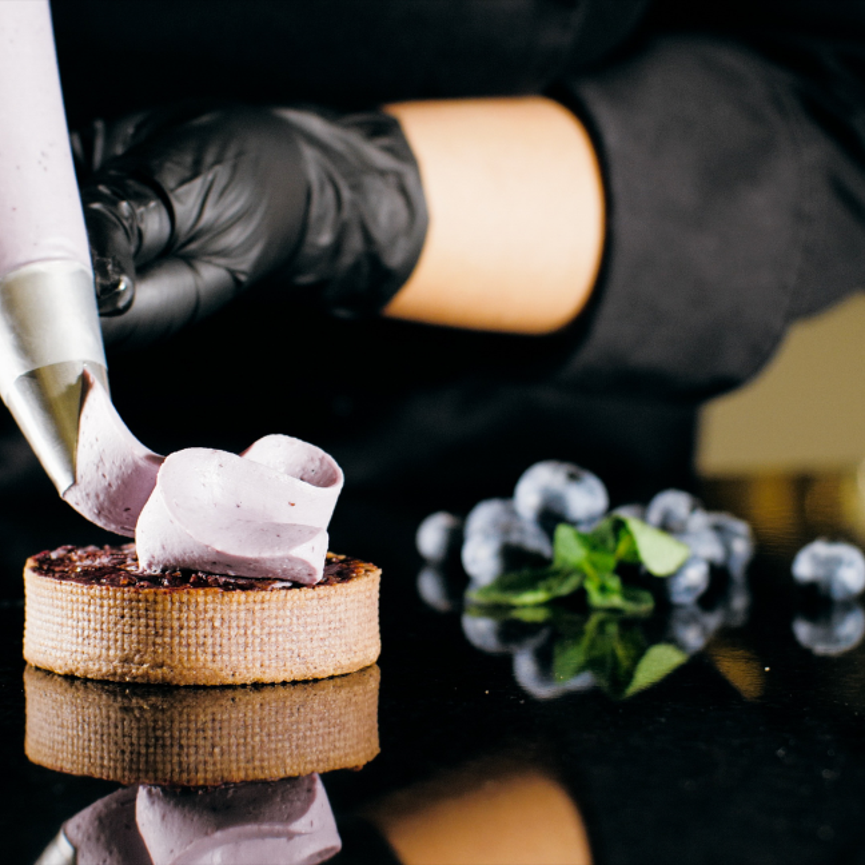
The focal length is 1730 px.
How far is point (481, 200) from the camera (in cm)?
60.1
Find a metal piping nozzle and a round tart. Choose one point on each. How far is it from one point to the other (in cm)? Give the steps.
Metal piping nozzle: pixel (42, 353), depth ≈ 37.1 cm
Round tart: pixel (194, 621), depth ≈ 35.4 cm
Gap across the image ≈ 6.6 cm
Depth gap = 37.1 − 35.4 = 1.7 cm
Distance = √(gap across the image² + depth gap²) = √(6.6² + 1.7²) = 6.8 cm
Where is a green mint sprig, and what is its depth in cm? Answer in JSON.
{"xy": [592, 569], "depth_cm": 43.4}
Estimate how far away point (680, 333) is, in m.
0.628
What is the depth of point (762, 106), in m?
0.640
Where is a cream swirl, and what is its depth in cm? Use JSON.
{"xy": [207, 501], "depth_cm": 35.6}
